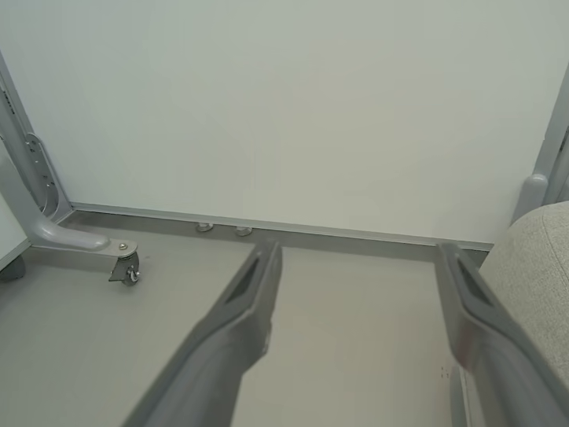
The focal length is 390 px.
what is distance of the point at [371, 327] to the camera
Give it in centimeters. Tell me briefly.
The depth of the point at [371, 327] is 66.2 centimetres.
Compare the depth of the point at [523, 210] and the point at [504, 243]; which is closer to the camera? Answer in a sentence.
Between the point at [523, 210] and the point at [504, 243], the one more in the foreground is the point at [504, 243].
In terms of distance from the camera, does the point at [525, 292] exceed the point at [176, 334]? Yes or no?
No
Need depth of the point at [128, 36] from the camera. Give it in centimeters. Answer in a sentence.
The distance from the camera to the point at [128, 36] is 67.2 centimetres.
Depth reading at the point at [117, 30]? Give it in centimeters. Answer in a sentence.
In camera coordinates, the point at [117, 30] has a depth of 67.1 centimetres.
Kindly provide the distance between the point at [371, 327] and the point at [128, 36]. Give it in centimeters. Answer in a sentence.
The point at [371, 327] and the point at [128, 36] are 63.4 centimetres apart.
